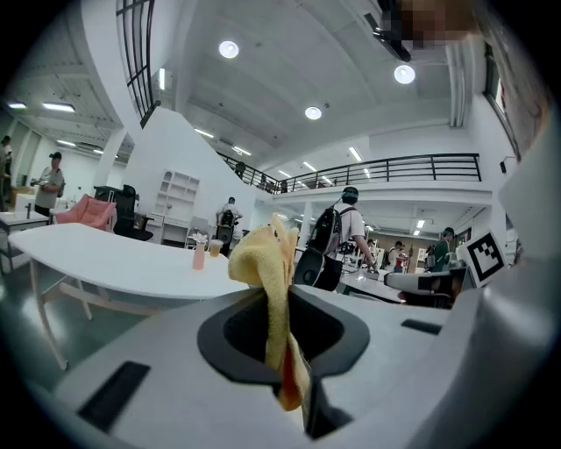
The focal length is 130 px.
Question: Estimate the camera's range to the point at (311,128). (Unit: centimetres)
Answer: About 520.4cm.

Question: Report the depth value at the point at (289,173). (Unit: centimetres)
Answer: About 934.2cm.

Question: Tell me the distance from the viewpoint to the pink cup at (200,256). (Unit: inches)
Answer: About 22.3in.

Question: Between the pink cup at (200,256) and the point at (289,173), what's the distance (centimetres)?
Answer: About 958.3cm.

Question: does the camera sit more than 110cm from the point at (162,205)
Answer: Yes.

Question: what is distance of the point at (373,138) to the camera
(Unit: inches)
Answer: About 141.2in.

